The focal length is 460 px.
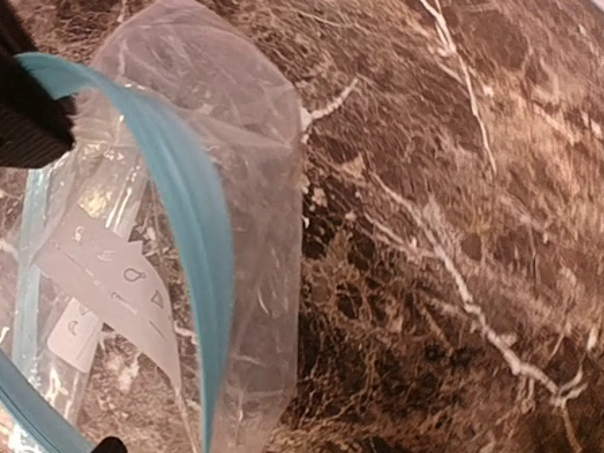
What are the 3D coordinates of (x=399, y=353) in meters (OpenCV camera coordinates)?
(0.053, 0.067, 0.238)

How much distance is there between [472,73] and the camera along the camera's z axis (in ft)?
0.994

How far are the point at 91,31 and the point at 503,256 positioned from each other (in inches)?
11.60

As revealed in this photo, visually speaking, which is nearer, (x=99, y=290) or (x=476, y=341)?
(x=99, y=290)

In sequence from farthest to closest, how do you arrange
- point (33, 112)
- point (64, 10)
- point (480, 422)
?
1. point (64, 10)
2. point (480, 422)
3. point (33, 112)

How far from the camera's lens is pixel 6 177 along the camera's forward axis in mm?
221

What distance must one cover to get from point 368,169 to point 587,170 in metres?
0.181

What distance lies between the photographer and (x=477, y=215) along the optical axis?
0.271 m

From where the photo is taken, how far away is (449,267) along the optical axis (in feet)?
0.845

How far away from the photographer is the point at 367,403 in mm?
227

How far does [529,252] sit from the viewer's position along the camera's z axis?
10.70 inches

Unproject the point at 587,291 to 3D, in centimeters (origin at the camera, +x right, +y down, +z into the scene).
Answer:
(19.6, 4.3, 27.4)

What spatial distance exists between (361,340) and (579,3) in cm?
39.0

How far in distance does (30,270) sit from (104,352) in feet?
0.193

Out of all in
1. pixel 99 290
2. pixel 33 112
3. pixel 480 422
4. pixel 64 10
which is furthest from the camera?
pixel 64 10

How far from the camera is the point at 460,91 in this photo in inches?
11.63

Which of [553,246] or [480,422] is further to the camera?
[553,246]

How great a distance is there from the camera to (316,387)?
225 mm

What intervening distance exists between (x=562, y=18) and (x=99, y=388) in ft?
1.506

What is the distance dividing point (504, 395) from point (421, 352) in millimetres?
63

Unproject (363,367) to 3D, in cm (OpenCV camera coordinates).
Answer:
(3.3, 7.3, 23.2)

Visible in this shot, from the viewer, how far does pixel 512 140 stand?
293 mm

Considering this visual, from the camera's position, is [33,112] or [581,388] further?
[581,388]
